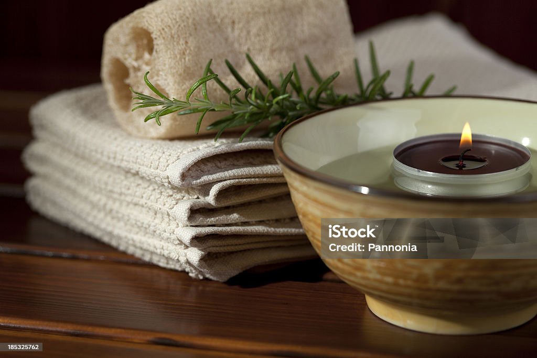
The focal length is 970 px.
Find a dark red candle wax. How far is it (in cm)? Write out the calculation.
Position in the image: (450, 147)
Edge pixels: (394, 152), (529, 155)
Span in the image = sqrt((529 - 394)^2 + (155 - 152)^2) = 135 px
Physical span: about 4.1 cm
Depth = focal length * physical span / span in the image = 970 * 4.1 / 135 = 29.5 cm
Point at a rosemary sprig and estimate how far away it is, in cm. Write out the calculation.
Position in the image: (272, 97)
Edge pixels: (133, 108), (455, 87)
Span in the image = sqrt((455 - 133)^2 + (108 - 87)^2) = 323 px
Physical span: about 10.5 cm
Depth = focal length * physical span / span in the image = 970 * 10.5 / 323 = 31.5 cm
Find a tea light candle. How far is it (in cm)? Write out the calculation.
Position in the image: (461, 165)
Edge pixels: (393, 164), (530, 166)
Span in the image = sqrt((530 - 393)^2 + (166 - 164)^2) = 137 px
Physical span: about 4.0 cm
Depth = focal length * physical span / span in the image = 970 * 4.0 / 137 = 28.3 cm
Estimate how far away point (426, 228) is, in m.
0.25
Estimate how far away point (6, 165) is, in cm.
41.5
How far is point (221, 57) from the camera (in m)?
0.32
